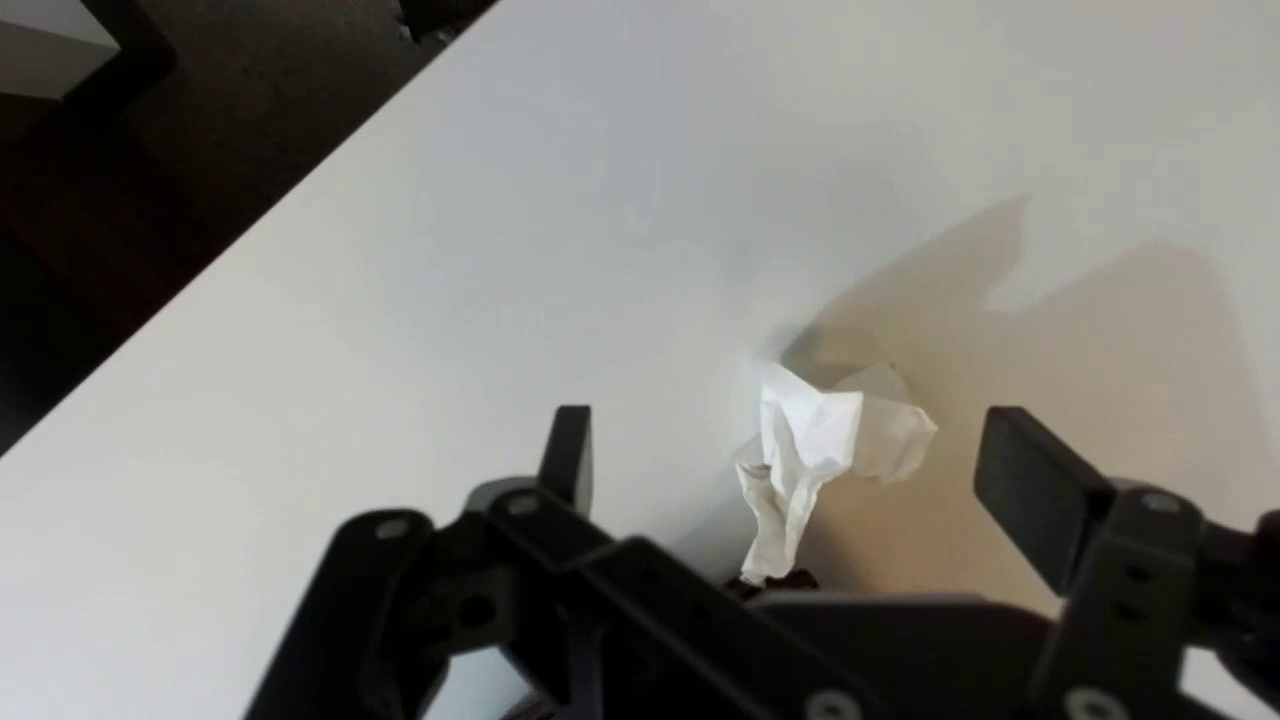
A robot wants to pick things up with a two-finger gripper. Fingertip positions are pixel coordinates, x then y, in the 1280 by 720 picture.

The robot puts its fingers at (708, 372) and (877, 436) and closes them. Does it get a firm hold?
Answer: Yes

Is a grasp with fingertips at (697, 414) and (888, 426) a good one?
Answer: Yes

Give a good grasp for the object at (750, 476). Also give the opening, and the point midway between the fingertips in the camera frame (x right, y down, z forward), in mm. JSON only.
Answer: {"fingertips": [[701, 413], [873, 453]], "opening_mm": 62, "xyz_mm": [50, 24, 253]}

